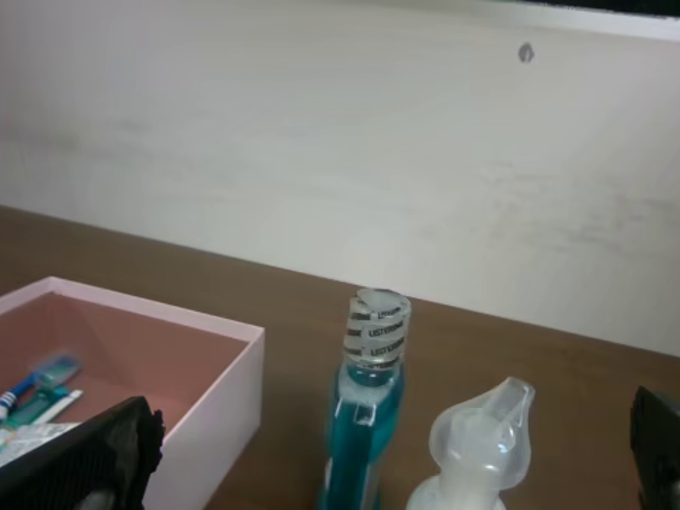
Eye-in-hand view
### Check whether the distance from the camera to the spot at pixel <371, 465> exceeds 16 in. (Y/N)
N

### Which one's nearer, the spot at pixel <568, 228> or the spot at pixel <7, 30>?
spot at pixel <568, 228>

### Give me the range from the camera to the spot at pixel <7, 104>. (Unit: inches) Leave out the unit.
29.8

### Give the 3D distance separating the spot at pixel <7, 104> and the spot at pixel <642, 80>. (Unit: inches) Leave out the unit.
35.6

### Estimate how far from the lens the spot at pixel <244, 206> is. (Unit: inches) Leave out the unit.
27.2

